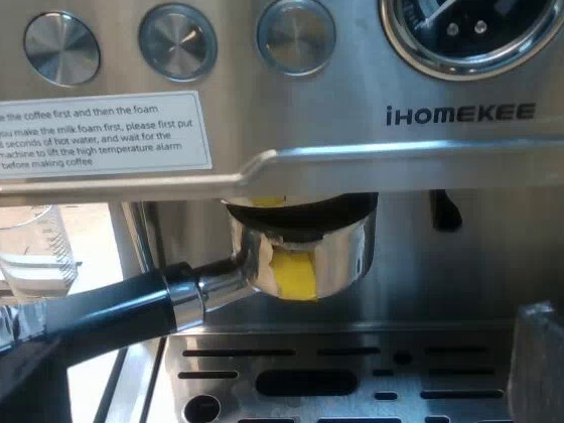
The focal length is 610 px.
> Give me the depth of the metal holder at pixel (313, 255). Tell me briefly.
The depth is 0.226 metres.
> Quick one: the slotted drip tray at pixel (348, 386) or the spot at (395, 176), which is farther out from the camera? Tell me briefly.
the slotted drip tray at pixel (348, 386)
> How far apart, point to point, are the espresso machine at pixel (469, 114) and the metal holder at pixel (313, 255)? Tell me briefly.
Somewhere around 0.080 metres.
